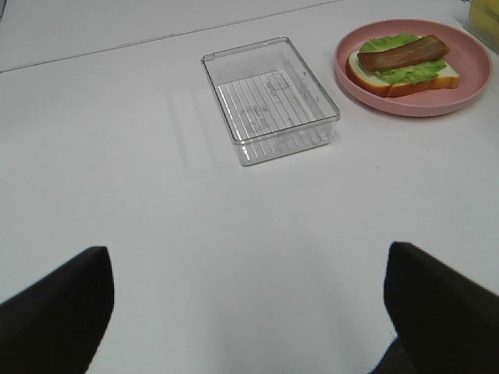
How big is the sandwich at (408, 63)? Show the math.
Actual size ≈ 13.3 cm
Edge pixels: (347, 73), (443, 58)
Size in pixels = √((443 − 347)² + (73 − 58)²) = 97 px
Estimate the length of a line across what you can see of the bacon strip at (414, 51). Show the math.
Actual size ≈ 12.2 cm
Edge pixels: (362, 64), (445, 44)
Size in pixels = √((445 − 362)² + (64 − 44)²) = 85 px
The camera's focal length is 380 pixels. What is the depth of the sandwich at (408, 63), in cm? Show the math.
Distance = focal length × actual size / size in pixels = 380 × 13.3 / 97 = 52.1 cm
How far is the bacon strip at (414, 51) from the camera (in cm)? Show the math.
Distance = focal length × actual size / size in pixels = 380 × 12.2 / 85 = 54.5 cm
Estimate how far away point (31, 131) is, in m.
0.543
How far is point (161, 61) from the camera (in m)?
0.637
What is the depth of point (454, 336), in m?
0.086
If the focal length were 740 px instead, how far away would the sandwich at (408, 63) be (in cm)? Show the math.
Distance = focal length × actual size / size in pixels = 740 × 13.3 / 97 = 101.5 cm
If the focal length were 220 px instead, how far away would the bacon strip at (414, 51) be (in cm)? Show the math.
Distance = focal length × actual size / size in pixels = 220 × 12.2 / 85 = 31.6 cm
